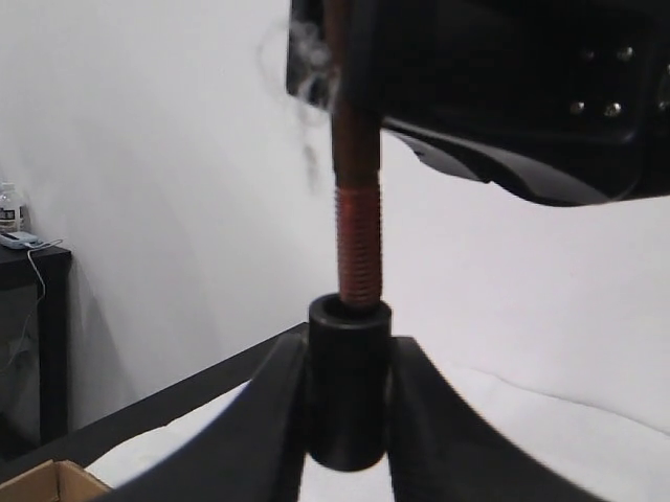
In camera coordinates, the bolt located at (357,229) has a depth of 4 inches.
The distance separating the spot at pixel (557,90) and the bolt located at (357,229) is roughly 2 inches.
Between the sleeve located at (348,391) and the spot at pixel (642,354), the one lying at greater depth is the spot at pixel (642,354).
